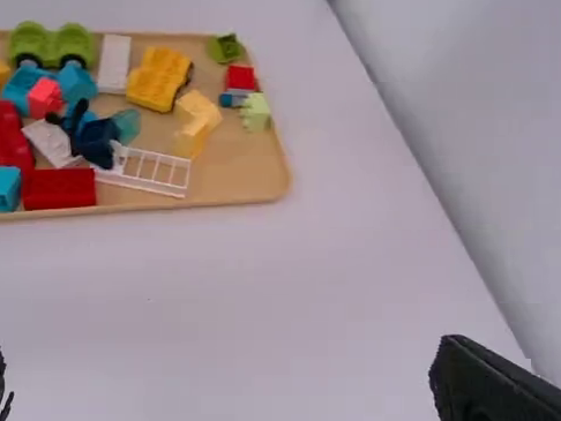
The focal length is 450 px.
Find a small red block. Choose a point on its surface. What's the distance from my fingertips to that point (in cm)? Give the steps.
Where the fingertips would meet: at (221, 363), depth ≈ 9.5 cm
Small red block: at (67, 187), depth ≈ 41.1 cm
Ahead = object depth - fingertip depth = 41.1 - 9.5 = 31.6 cm
Right of the fingertips ≈ -13.8 cm
Down from the fingertips ≈ -4.4 cm
Distance = √(ahead² + right² + down²) = √(31.6² + (-13.8)² + (-4.4)²) = 34.8 cm
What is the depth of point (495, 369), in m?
0.075
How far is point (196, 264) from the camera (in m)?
0.418
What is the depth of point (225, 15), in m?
0.660
